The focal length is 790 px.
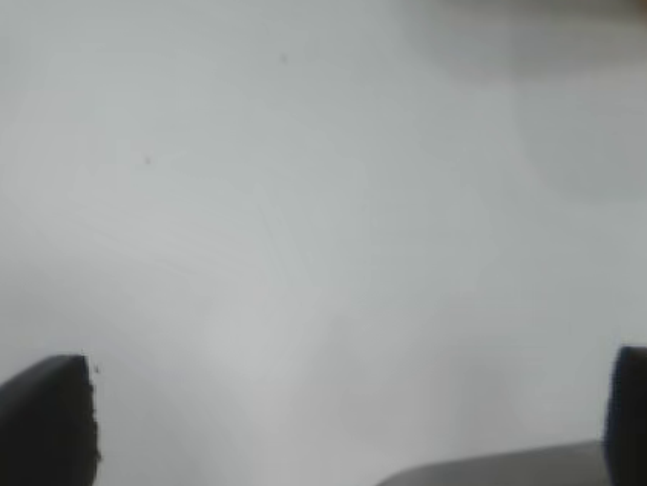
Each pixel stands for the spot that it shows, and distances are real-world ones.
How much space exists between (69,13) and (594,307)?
226 mm

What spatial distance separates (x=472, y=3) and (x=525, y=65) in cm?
3.0

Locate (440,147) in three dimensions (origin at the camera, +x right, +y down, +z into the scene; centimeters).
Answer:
(4.4, -3.6, 29.5)

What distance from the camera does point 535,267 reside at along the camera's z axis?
311mm

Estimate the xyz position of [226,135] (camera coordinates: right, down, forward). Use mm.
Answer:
(-35, -39, 290)

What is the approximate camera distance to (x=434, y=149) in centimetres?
29.5

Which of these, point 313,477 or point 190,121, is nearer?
point 190,121

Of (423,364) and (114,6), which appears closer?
(114,6)

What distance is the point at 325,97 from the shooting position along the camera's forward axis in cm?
28.8

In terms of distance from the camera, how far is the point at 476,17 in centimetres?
28.2

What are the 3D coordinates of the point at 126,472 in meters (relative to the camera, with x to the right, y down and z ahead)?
(-0.080, 0.094, 0.329)

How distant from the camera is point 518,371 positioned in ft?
1.066

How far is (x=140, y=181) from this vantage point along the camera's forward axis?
0.964 feet

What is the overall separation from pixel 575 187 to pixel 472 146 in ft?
0.146

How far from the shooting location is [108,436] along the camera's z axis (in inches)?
12.74

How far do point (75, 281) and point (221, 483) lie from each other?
104mm

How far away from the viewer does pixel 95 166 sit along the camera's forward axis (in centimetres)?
29.1

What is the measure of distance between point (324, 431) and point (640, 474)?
9.00 inches

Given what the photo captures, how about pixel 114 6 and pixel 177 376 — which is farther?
pixel 177 376

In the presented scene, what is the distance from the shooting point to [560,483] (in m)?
0.342

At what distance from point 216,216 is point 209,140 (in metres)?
0.029
